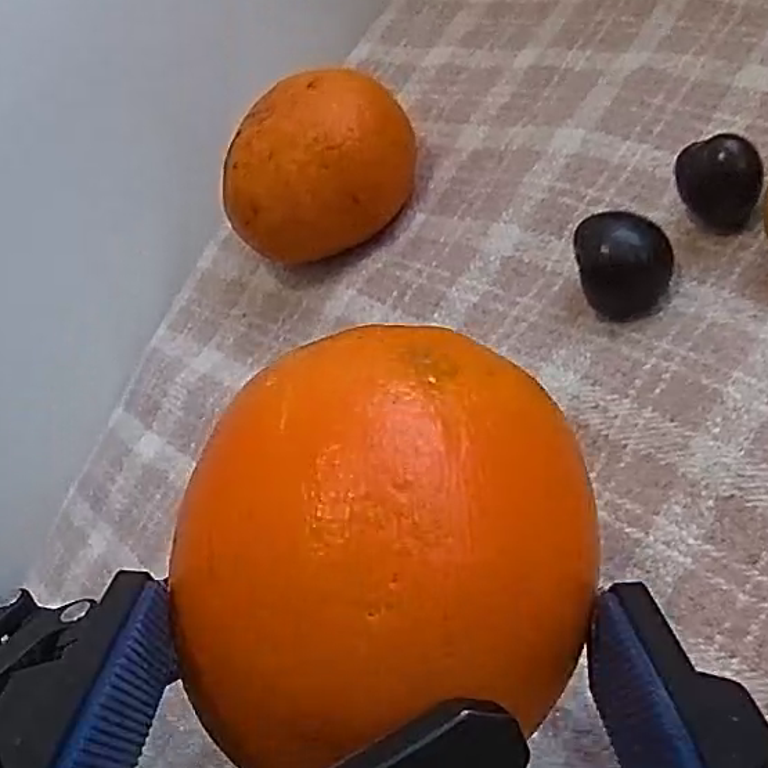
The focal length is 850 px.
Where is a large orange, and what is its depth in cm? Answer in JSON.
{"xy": [384, 530], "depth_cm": 10.3}
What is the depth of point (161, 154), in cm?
34.6
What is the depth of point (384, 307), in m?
0.27
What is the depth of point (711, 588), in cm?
16.4
